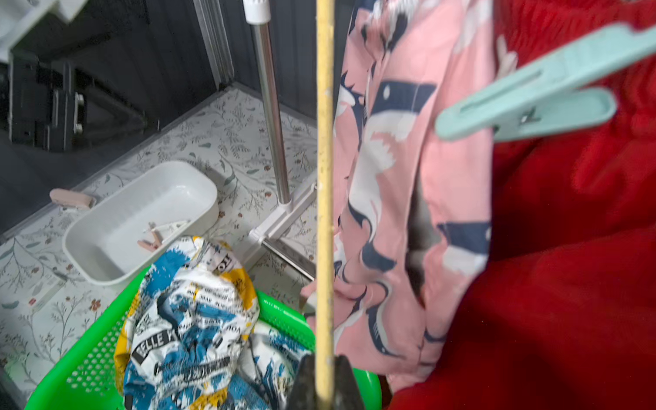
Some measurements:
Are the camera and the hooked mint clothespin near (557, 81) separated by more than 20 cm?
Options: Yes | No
No
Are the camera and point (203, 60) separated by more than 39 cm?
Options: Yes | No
Yes
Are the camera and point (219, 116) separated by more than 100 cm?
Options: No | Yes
No
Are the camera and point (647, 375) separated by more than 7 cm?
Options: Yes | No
Yes
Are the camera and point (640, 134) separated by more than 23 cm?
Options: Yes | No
No
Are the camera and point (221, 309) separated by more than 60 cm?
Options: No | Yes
No
